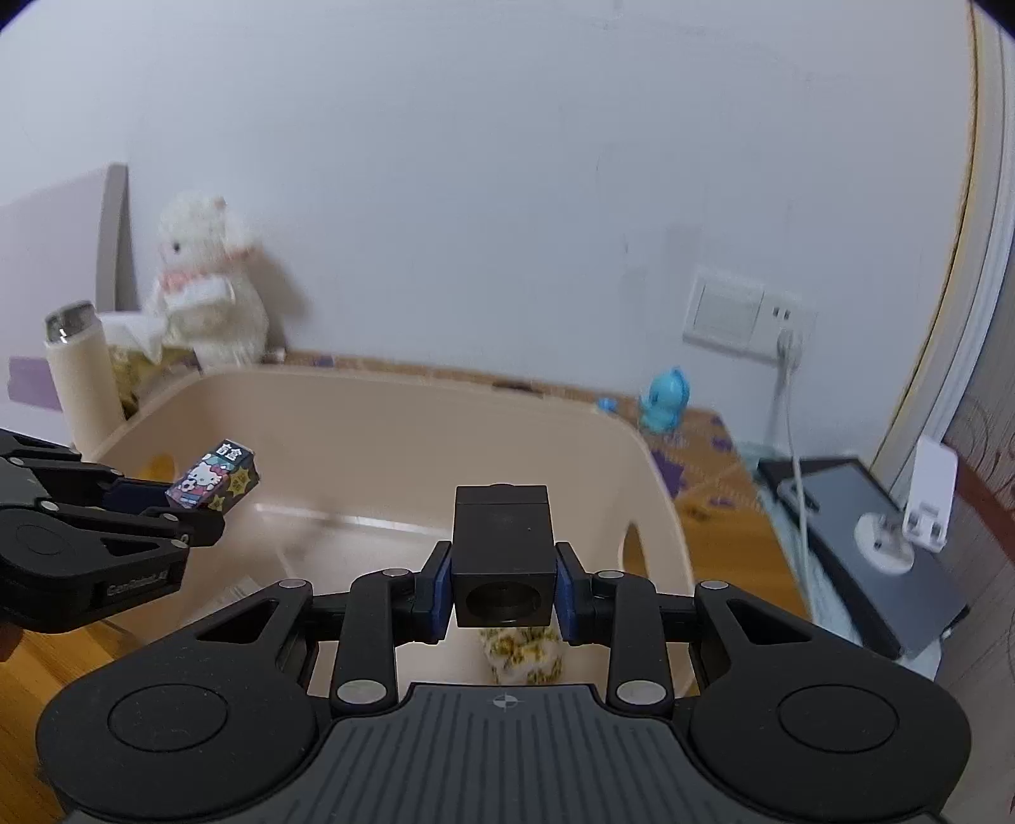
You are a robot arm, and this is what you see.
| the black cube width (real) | 28 mm |
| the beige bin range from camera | 330 mm |
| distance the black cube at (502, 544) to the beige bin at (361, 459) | 226 mm |
